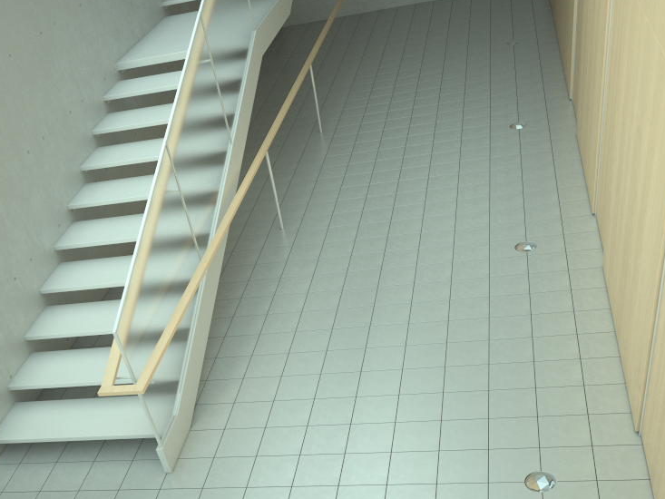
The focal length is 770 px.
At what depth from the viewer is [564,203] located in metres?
7.98

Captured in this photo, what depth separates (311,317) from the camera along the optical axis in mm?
6911

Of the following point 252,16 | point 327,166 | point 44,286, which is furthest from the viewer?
point 327,166

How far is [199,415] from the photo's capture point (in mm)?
5886

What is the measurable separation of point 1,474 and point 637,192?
191 inches

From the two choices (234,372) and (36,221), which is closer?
(234,372)

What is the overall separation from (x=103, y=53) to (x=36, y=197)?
2.28m

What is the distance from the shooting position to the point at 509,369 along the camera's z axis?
576cm

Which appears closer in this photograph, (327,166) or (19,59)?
(19,59)

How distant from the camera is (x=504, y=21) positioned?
1384 centimetres

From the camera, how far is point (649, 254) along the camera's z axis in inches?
186

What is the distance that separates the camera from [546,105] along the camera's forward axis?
10.3 meters

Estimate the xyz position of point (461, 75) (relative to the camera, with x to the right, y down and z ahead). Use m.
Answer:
(1.74, -2.21, 11.93)

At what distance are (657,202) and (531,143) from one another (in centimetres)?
493

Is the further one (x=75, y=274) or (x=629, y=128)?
(x=75, y=274)

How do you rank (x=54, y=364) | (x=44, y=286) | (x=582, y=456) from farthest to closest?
(x=44, y=286)
(x=54, y=364)
(x=582, y=456)

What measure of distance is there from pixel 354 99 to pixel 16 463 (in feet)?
25.1

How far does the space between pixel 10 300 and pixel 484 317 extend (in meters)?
3.86

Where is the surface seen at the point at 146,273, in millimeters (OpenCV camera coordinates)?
(-1266, 157, 5438)

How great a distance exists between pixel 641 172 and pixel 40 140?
496 cm

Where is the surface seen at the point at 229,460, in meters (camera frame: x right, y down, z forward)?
(-0.73, 1.44, 5.34)

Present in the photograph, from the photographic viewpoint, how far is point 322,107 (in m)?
11.9

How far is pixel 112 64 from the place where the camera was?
29.5 ft
